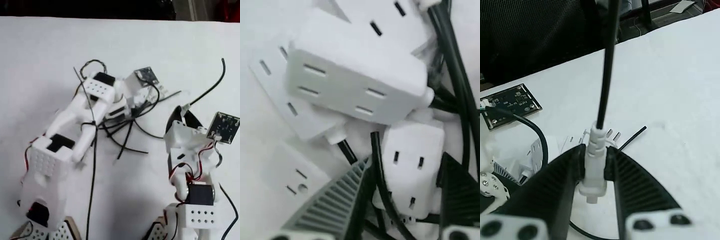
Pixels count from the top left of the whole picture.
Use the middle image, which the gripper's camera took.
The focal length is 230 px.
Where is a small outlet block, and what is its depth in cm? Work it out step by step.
Location: (410, 177)
Edge pixels: (383, 170), (438, 170)
Span in pixels = 438 − 383 = 55 px
Physical span ≈ 2.6 cm
Distance from the camera = focal length × physical span / span in pixels = 230 × 2.6 / 55 = 10.9 cm
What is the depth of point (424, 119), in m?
0.101
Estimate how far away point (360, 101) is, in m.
0.091
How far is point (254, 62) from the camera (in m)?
0.101
